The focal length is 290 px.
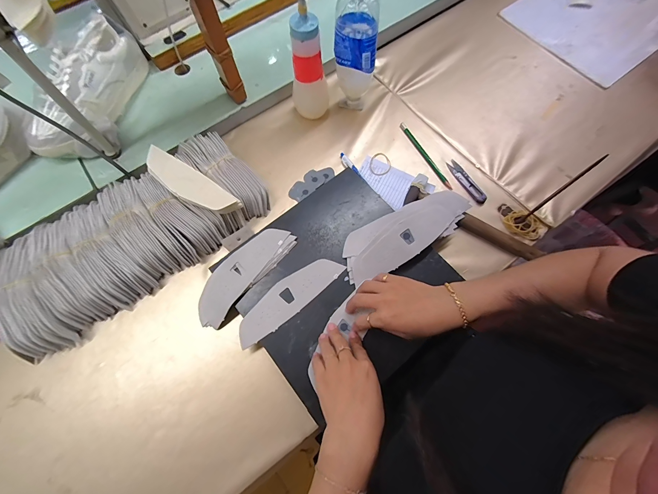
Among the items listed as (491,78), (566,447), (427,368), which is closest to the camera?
(566,447)

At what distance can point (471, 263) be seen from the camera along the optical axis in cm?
49.3

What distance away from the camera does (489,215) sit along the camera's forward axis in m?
0.519

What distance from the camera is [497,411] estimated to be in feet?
0.728

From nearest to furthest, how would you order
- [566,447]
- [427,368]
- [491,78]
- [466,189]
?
[566,447] < [427,368] < [466,189] < [491,78]

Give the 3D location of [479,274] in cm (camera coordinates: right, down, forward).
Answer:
(24.7, 4.6, 48.2)

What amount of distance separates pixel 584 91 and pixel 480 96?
211 mm

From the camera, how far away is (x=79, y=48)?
50.3 centimetres

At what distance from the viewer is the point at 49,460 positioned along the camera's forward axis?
0.410 m

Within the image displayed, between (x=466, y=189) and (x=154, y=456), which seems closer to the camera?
(x=154, y=456)

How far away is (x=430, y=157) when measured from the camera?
56.5 centimetres

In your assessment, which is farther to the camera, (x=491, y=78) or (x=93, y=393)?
(x=491, y=78)

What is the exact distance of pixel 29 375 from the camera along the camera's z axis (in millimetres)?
444

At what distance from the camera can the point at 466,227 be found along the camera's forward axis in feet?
1.670

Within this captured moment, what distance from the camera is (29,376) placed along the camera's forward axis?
17.45 inches

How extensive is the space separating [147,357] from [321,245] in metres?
0.320

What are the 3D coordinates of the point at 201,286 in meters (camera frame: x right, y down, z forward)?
(-0.211, 0.064, 0.485)

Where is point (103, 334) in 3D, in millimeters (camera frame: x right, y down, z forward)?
(-358, 138, 467)

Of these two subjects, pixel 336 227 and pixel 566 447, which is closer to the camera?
pixel 566 447

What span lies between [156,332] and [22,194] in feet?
1.195

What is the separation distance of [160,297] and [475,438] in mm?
474

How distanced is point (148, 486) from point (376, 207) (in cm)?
52.7

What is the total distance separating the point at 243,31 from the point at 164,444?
801 mm
